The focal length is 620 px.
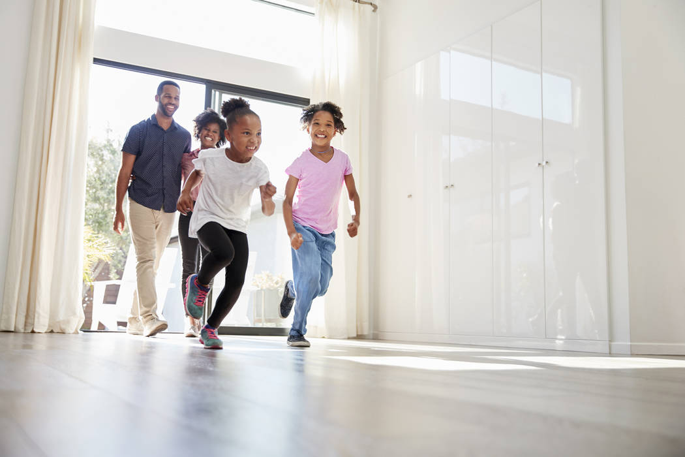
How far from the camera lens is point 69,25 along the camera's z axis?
411 cm

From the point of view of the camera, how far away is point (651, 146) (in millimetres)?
3361

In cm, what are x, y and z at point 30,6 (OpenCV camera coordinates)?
(-208, -149, 411)

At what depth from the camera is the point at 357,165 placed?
507 cm

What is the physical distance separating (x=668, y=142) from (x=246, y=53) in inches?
127

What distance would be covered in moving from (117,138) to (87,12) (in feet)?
16.6

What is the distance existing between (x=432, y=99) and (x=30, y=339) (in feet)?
10.4

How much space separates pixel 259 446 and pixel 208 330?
2.02 meters

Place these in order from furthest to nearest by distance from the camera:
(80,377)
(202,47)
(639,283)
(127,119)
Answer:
(127,119) → (202,47) → (639,283) → (80,377)

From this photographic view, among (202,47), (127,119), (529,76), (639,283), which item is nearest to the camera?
(639,283)

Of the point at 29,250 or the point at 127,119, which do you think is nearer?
the point at 29,250

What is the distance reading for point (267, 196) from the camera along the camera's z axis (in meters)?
2.65

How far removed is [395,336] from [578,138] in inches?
83.7

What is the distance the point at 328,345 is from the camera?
3375 millimetres

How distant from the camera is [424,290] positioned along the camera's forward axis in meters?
4.57

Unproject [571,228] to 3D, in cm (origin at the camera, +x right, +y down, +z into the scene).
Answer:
(128, 0, 346)

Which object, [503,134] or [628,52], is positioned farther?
[503,134]

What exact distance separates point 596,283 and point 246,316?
8.92 feet

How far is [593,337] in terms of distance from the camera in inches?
129

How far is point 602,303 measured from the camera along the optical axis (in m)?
3.26

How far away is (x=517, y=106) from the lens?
12.8 ft

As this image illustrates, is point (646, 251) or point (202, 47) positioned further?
point (202, 47)

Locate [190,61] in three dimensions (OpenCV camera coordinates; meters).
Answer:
(-1.18, -1.29, 4.75)
